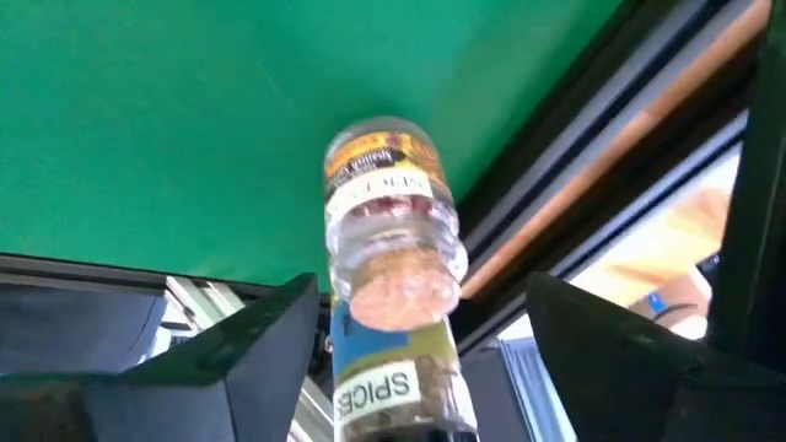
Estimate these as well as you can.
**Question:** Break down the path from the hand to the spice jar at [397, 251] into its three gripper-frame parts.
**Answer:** Left 0.4 inches, then up 0.5 inches, then back 0.1 inches

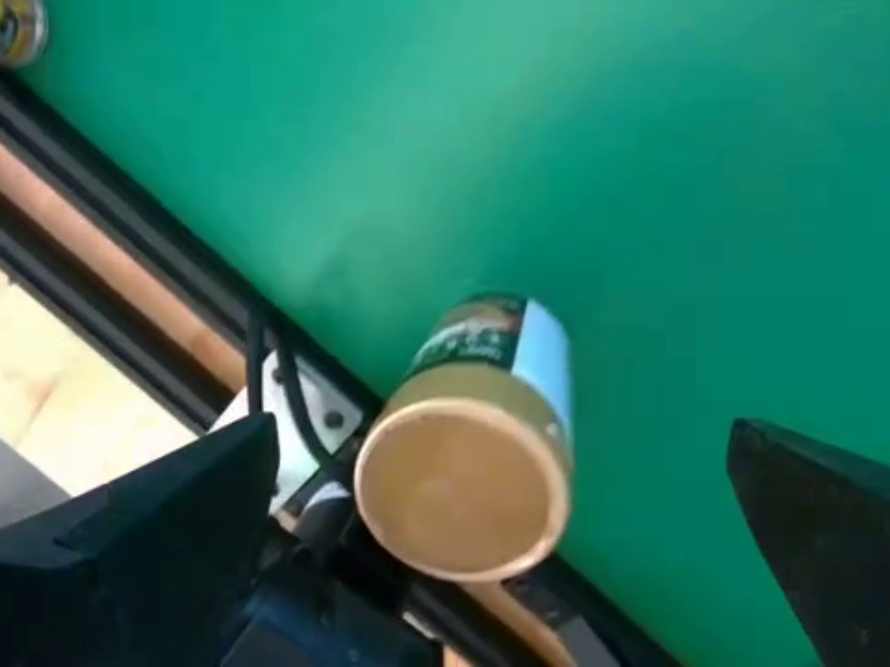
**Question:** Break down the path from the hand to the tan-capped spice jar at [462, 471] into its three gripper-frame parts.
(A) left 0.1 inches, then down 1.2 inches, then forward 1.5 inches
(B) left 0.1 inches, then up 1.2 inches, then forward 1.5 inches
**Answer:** (A)

